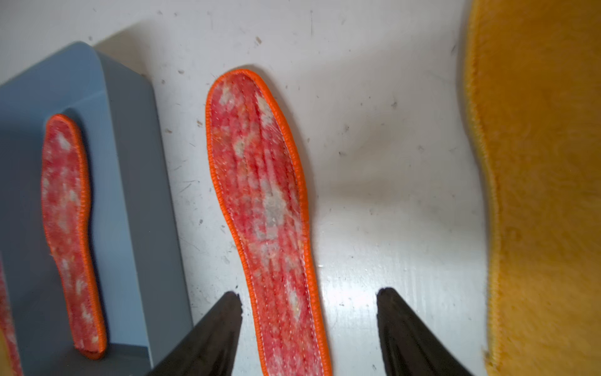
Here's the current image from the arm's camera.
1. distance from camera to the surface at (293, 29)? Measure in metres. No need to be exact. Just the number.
0.15
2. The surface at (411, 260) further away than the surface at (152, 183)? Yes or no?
No
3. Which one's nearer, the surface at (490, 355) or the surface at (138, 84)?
surface at (490, 355)
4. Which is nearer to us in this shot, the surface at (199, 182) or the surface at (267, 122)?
surface at (267, 122)
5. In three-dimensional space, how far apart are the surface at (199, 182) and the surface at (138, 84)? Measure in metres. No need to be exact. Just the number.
0.09
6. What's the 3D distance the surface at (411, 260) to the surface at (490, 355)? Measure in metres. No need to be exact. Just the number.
0.06
